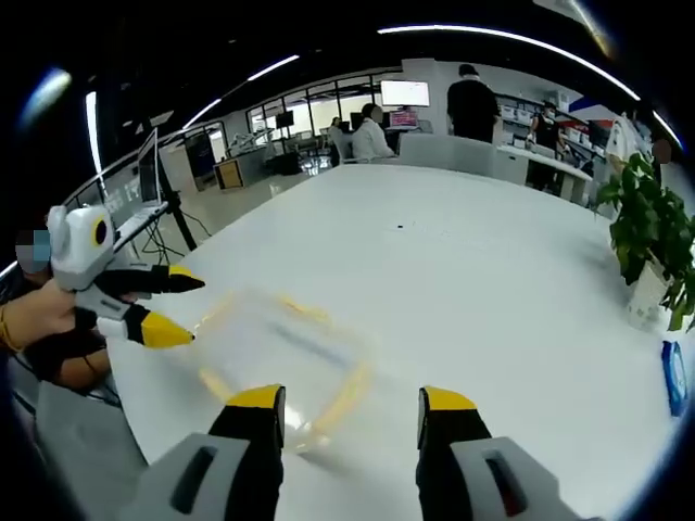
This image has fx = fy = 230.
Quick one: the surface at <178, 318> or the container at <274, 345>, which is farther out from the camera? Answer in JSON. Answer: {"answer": "surface at <178, 318>"}
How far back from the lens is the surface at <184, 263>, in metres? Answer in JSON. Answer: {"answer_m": 0.479}
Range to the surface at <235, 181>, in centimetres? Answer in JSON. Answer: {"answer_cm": 380.5}
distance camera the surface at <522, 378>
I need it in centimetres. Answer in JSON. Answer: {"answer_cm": 17.7}
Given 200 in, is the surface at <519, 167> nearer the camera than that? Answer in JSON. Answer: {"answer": true}
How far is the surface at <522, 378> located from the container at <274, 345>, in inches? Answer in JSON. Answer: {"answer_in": 11.7}
